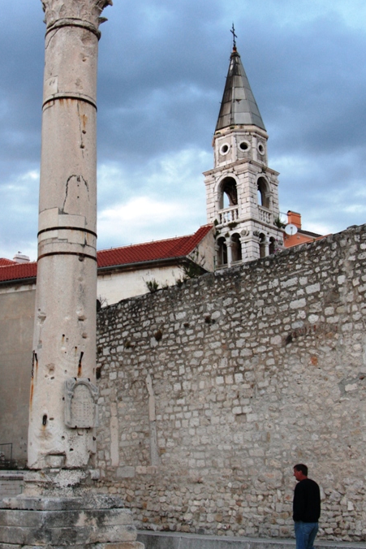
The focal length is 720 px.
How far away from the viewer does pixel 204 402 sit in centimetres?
1246

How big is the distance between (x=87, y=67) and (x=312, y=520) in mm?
6262

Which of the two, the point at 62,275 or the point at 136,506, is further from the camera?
the point at 136,506

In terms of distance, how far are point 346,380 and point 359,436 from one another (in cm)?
78

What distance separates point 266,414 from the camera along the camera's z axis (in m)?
11.3

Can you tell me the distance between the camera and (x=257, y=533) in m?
11.1

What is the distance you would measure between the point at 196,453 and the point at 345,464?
10.4 ft

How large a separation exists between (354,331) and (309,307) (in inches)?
35.6

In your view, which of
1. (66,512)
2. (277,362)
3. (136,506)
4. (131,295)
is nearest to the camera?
(66,512)

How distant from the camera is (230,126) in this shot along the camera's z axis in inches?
2120

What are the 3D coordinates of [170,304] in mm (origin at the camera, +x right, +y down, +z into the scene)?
(-231, 558, 13621)

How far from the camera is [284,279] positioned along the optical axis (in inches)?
448

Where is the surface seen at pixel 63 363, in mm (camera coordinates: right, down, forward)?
(-1388, 1032, 8380)

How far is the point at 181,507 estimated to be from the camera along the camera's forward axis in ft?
41.2

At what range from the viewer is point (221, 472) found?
468 inches

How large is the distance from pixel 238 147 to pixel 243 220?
21.5 feet

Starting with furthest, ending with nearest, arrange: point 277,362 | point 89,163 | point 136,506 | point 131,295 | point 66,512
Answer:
point 131,295 → point 136,506 → point 277,362 → point 89,163 → point 66,512

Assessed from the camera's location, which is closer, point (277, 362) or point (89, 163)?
point (89, 163)

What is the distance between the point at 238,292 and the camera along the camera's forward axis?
12216 mm

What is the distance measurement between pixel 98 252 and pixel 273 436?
24.2 m

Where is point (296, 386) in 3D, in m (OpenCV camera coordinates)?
(1.71, 1.67, 10.90)

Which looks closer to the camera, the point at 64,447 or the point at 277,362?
the point at 64,447

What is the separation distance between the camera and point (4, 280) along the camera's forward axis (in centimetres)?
3237
